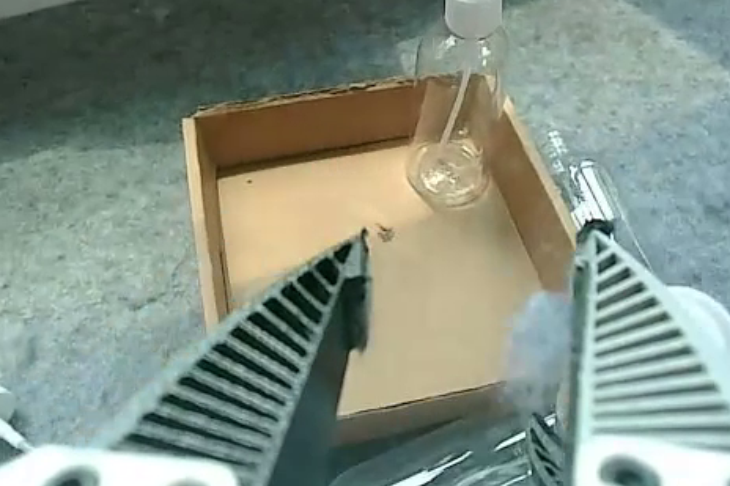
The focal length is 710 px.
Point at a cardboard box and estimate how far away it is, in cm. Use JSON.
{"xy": [290, 173], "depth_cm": 35.8}
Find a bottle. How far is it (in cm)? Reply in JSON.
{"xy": [461, 55], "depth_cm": 29.2}
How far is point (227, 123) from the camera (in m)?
0.338
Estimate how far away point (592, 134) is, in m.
0.388
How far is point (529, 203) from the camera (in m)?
0.327
